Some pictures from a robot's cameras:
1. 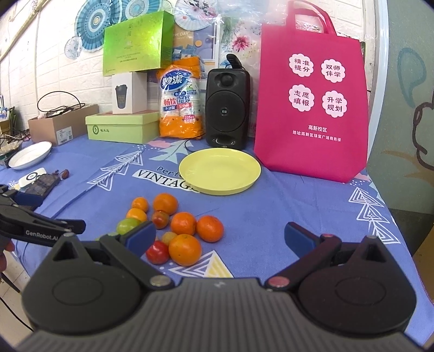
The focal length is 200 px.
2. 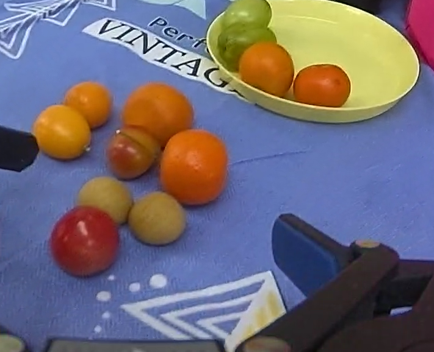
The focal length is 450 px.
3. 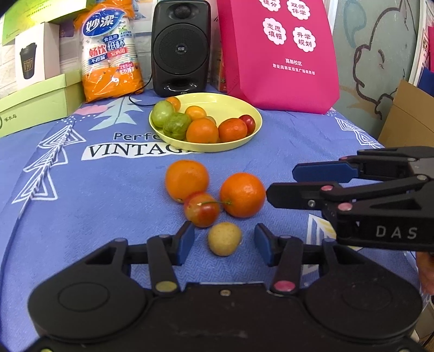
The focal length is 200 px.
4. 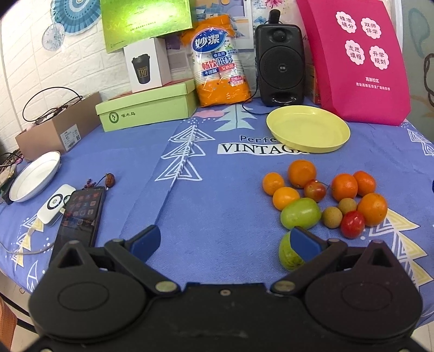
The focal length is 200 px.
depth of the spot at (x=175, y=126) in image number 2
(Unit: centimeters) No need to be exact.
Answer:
approximately 27 cm
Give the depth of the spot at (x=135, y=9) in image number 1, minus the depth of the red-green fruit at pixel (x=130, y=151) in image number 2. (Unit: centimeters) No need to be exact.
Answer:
30 cm
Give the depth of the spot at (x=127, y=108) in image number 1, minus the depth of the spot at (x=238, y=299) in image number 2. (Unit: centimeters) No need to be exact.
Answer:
42 cm
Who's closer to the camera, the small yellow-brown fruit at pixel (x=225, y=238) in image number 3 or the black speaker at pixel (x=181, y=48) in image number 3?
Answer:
the small yellow-brown fruit
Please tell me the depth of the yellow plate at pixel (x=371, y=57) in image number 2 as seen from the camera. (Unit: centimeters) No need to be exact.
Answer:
approximately 40 cm
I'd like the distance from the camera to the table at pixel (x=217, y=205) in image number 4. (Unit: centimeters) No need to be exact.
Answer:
approximately 27 cm
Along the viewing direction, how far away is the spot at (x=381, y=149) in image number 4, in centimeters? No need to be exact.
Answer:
approximately 33 cm
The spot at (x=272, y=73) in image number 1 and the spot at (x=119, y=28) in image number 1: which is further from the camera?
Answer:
the spot at (x=119, y=28) in image number 1
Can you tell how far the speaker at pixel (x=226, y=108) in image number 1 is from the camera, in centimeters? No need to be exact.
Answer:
approximately 54 cm
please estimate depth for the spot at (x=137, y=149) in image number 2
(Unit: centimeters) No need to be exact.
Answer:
approximately 25 cm
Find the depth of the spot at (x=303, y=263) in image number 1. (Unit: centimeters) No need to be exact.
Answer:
approximately 7 cm
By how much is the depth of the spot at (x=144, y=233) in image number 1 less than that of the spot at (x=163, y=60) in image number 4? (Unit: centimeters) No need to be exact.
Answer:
39 cm
